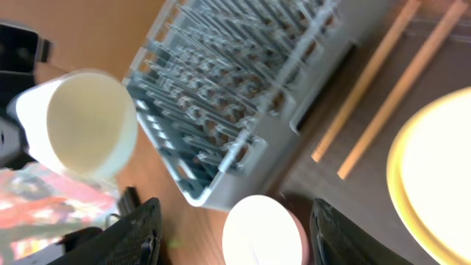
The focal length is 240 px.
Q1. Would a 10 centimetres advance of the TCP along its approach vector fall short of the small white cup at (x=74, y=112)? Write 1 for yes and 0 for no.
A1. 0

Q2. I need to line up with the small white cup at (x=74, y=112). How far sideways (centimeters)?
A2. left by 10.5

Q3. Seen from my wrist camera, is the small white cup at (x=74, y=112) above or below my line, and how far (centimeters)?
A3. up by 1.8

